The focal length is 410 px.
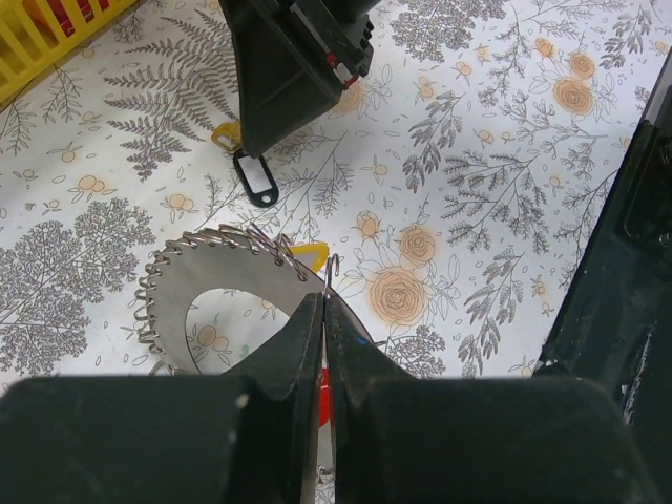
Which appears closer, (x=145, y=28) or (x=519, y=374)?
(x=519, y=374)

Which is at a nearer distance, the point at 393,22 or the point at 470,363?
the point at 470,363

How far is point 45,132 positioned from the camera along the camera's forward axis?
0.280 metres

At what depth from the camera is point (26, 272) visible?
25.0 cm

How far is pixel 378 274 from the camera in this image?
28.7 centimetres

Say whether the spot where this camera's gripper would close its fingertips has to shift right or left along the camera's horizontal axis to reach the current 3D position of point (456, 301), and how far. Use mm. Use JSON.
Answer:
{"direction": "right", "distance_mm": 92}

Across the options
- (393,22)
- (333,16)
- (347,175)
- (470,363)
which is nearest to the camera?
(333,16)

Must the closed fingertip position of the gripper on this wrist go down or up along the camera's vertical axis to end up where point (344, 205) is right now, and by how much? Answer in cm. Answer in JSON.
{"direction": "up", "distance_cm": 5.5}

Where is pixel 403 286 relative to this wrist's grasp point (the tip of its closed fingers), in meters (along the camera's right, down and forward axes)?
(0.054, 0.003, 0.138)

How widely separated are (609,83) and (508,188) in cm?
17.2

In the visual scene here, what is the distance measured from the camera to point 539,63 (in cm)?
37.6

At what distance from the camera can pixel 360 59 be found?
207 millimetres

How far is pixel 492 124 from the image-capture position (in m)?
0.345

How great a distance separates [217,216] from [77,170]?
0.325 feet

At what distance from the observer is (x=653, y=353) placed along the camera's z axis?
30.2cm

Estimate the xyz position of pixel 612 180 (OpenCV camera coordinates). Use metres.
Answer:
(0.243, -0.065, 0.347)

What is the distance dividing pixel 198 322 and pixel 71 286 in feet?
0.266

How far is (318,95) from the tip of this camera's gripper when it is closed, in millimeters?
130

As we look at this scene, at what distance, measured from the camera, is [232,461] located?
29 millimetres

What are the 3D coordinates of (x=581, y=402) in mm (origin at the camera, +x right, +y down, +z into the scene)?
(20, 12, 32)

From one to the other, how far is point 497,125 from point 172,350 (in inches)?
11.99

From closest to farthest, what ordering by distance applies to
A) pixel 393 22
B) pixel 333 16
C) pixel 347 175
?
pixel 333 16
pixel 347 175
pixel 393 22

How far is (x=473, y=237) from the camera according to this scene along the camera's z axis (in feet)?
1.010

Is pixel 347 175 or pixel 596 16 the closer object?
pixel 347 175

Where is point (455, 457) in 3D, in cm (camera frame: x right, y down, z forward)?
(0.9, 1.4, 2.9)

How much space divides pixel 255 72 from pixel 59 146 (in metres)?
0.154

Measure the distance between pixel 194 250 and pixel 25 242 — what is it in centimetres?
15.6
